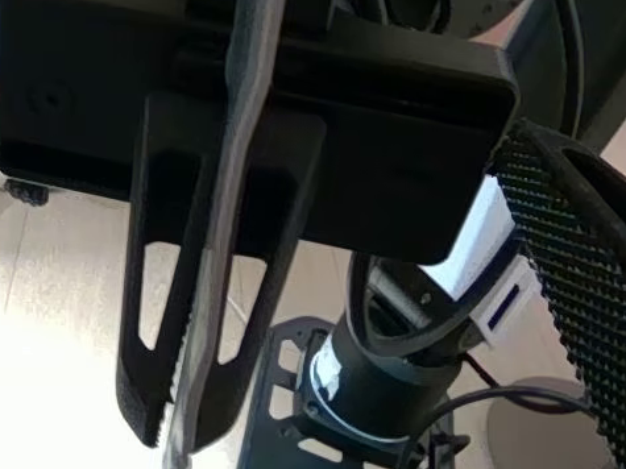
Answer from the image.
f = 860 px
How far is the point at <49, 432> to the point at <36, 385>, in feet? Leave out the unit.

0.3

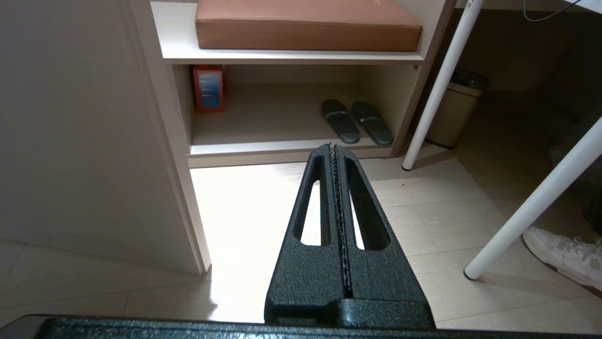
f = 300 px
How far is the point at <174, 153> to the point at <488, 69>, in feet? Leave out the unit.

6.0

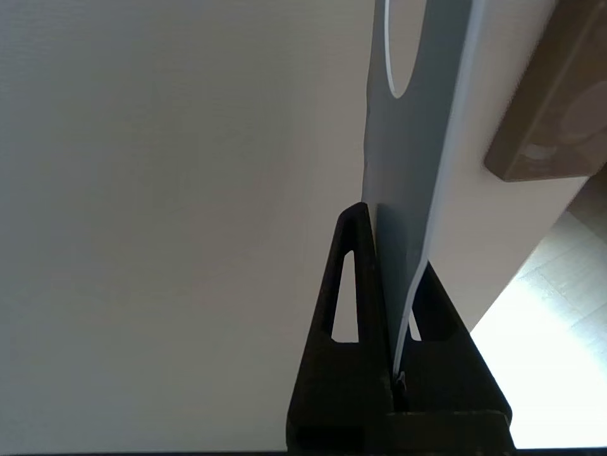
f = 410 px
How far is the point at <144, 30> to the point at <108, 189>, in feet? Leave out the unit.

0.3

